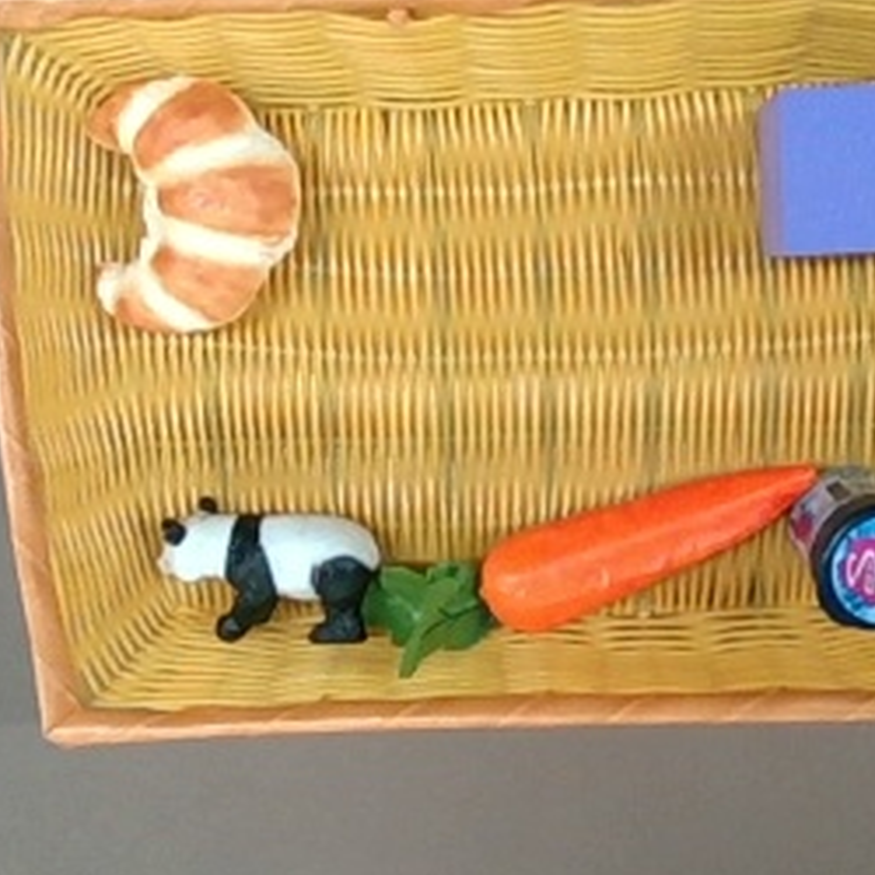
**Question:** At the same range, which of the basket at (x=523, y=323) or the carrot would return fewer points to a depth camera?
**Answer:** The carrot

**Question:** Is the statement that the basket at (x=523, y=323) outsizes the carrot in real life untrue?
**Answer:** No

